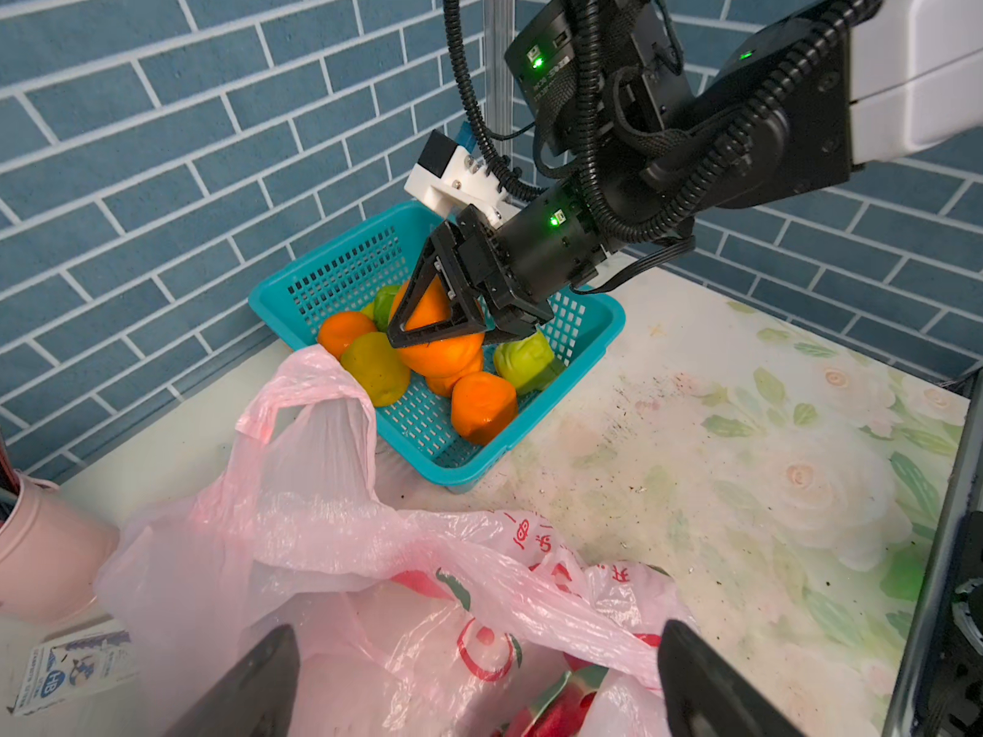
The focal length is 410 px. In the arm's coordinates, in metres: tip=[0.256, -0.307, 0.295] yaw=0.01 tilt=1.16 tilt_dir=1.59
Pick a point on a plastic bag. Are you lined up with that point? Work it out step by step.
Plastic bag: pixel (459, 664)
Where the gripper would land, going straight down: (482, 731)
Offset right in the image: about -0.017 m
Offset up in the image: about 0.042 m
Image right, in the arm's axes = (cos(yaw), sin(yaw)) = (cos(0.01), sin(0.01)) = (1.000, 0.010)
Image up, in the arm's axes = (-sin(yaw), cos(yaw)) = (-0.010, 1.000)
Move = offset right * image right + offset up * image up = -0.017 * (1.000, 0.010) + 0.042 * (-0.010, 1.000) = (-0.017, 0.042) m
New position = tip + move = (0.256, -0.307) + (-0.017, 0.042) = (0.239, -0.265) m
Length of the move = sqrt((-0.017)^2 + 0.042^2) = 0.045 m
Lined up (within 0.02 m)? 0.045 >= 0.02, so no
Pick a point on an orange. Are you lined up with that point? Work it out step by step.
Orange: pixel (484, 413)
Where the gripper would land, going straight down: (482, 731)
Offset right in the image: about 0.008 m
Offset up in the image: about 0.243 m
Image right, in the arm's axes = (cos(yaw), sin(yaw)) = (cos(0.01), sin(0.01)) = (1.000, 0.010)
Image up, in the arm's axes = (-sin(yaw), cos(yaw)) = (-0.010, 1.000)
Move = offset right * image right + offset up * image up = 0.008 * (1.000, 0.010) + 0.243 * (-0.010, 1.000) = (0.006, 0.243) m
New position = tip + move = (0.256, -0.307) + (0.006, 0.243) = (0.262, -0.064) m
Length of the move = sqrt(0.006^2 + 0.243^2) = 0.243 m
Lined up (within 0.02 m)? 0.243 >= 0.02, so no
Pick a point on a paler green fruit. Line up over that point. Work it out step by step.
Paler green fruit: pixel (529, 364)
Where the gripper would land, going straight down: (482, 731)
Offset right in the image: about 0.060 m
Offset up in the image: about 0.297 m
Image right, in the arm's axes = (cos(yaw), sin(yaw)) = (cos(0.01), sin(0.01)) = (1.000, 0.010)
Image up, in the arm's axes = (-sin(yaw), cos(yaw)) = (-0.010, 1.000)
Move = offset right * image right + offset up * image up = 0.060 * (1.000, 0.010) + 0.297 * (-0.010, 1.000) = (0.057, 0.298) m
New position = tip + move = (0.256, -0.307) + (0.057, 0.298) = (0.313, -0.009) m
Length of the move = sqrt(0.057^2 + 0.298^2) = 0.303 m
Lined up before the move (within 0.02 m)? 0.303 >= 0.02, so no
